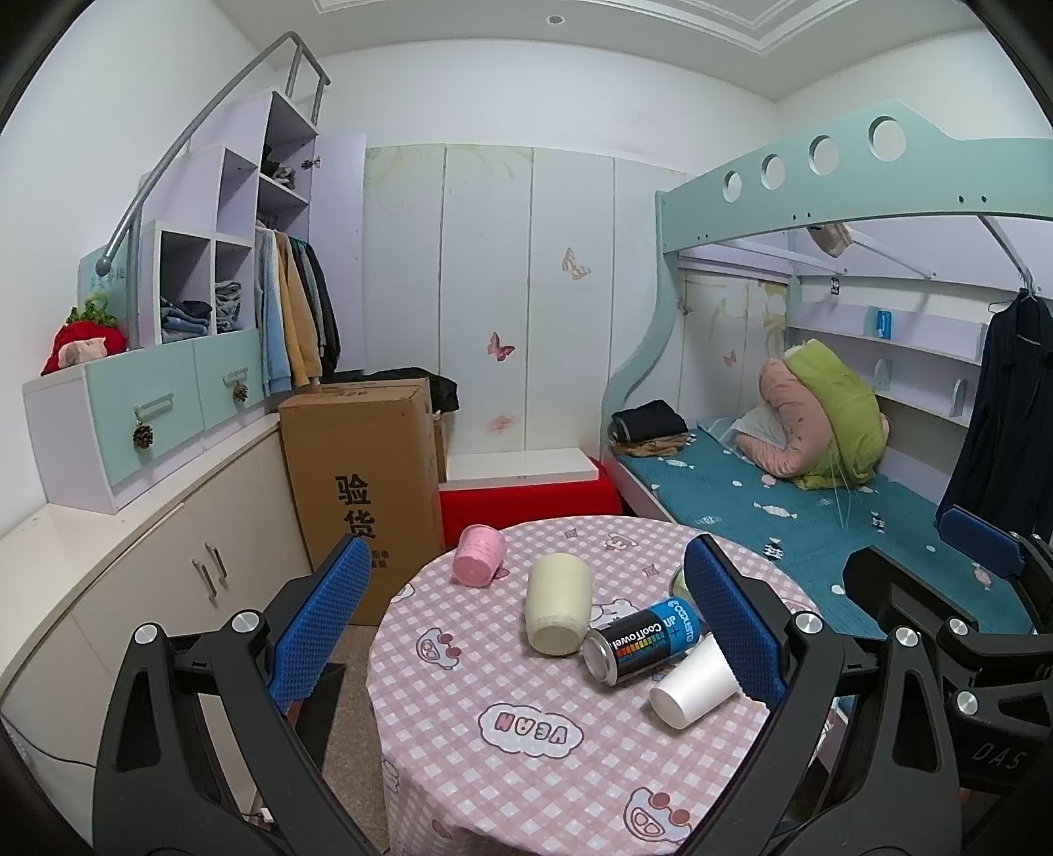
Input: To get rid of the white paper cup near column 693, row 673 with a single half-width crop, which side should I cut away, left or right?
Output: right
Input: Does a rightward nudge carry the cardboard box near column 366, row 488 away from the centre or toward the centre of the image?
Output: toward the centre
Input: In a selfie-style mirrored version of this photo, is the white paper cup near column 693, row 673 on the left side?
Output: yes
